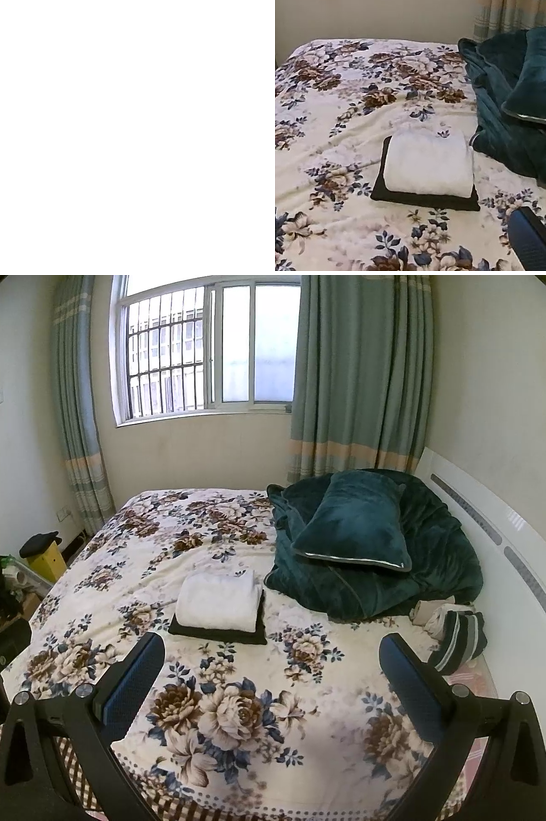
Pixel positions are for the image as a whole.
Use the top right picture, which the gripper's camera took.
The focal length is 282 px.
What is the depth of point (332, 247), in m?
0.660
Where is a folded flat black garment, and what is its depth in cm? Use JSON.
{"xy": [425, 202], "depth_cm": 75.9}
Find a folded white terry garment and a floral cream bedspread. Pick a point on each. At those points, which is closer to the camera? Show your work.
Folded white terry garment: pixel (428, 162), depth ~ 79.2 cm
Floral cream bedspread: pixel (342, 135), depth ~ 98.2 cm
Compare the depths: 79.2 < 98.2
Answer: folded white terry garment
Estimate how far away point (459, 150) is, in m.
0.818
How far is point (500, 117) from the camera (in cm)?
92.7
